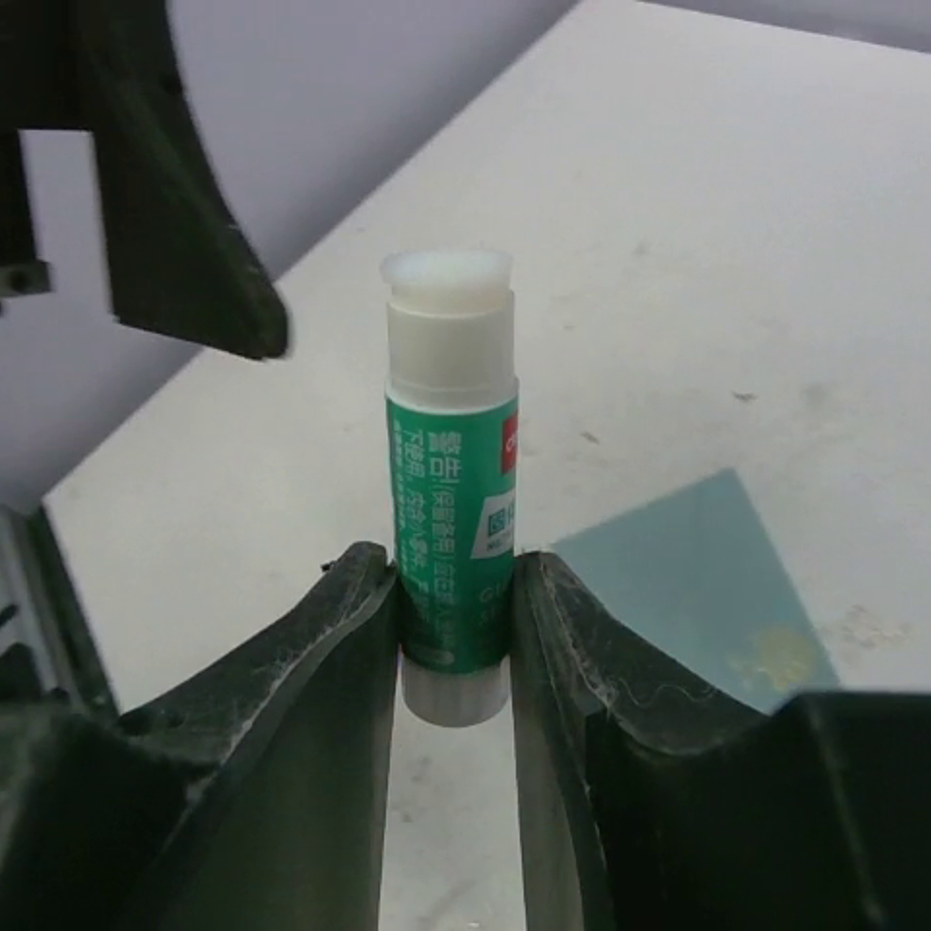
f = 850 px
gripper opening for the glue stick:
18mm
